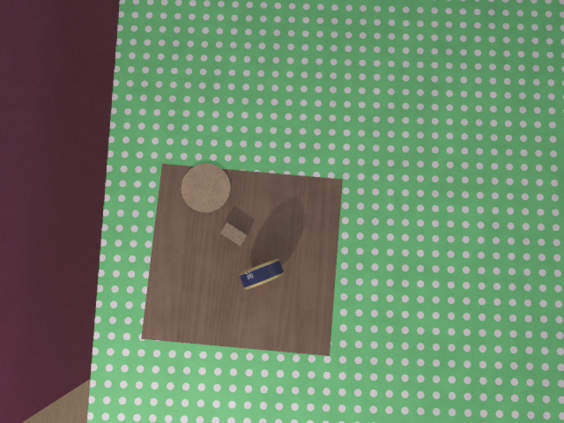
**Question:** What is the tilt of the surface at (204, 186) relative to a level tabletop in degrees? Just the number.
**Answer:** 0

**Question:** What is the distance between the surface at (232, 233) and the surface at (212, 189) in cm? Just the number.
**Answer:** 10.4

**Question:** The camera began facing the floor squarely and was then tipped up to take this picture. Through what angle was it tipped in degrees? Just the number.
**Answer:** 6

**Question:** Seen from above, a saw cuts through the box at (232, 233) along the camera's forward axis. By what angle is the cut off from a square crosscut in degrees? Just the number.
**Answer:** 32

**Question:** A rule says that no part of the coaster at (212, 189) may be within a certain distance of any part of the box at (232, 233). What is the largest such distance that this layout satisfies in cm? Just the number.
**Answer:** 3.7

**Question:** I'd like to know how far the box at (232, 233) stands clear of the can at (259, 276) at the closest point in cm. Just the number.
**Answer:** 5.0

